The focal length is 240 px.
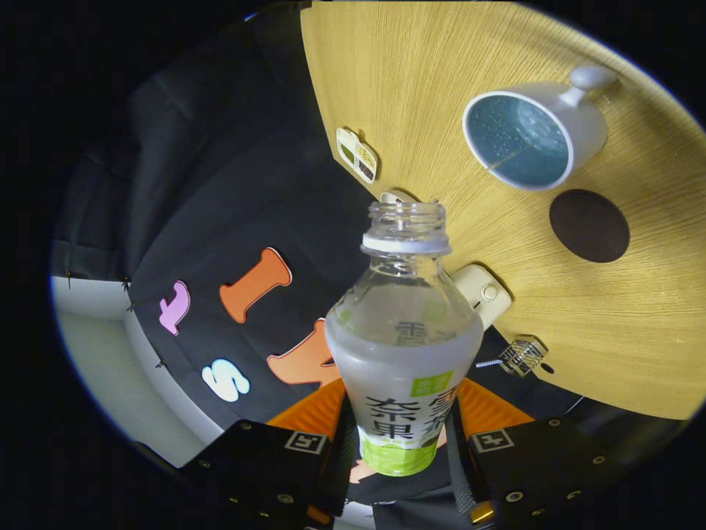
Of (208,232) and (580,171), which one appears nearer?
(580,171)

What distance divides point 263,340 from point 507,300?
0.741 metres

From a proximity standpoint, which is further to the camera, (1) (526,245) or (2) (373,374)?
(1) (526,245)

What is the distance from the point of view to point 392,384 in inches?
2.93

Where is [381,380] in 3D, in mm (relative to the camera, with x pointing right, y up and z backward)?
(8, -47, -75)

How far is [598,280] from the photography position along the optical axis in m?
0.180

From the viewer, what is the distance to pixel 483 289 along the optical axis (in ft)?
1.308

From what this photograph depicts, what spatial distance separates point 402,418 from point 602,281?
0.993 feet

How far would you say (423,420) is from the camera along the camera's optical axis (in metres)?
0.085

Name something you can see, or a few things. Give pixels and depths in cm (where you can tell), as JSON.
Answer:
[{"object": "dark round coaster", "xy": [589, 225], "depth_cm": 15.8}, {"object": "wooden table", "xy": [659, 324]}, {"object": "white cup", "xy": [530, 136]}]

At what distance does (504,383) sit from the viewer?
2.017ft

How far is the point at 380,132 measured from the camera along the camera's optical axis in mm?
402

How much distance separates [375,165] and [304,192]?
1.246 ft

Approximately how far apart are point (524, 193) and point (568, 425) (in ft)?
0.930

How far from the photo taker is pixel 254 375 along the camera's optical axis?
73.9cm

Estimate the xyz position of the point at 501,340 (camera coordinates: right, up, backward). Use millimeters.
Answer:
(466, -281, -632)

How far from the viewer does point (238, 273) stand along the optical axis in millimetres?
813

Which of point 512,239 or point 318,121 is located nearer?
point 512,239
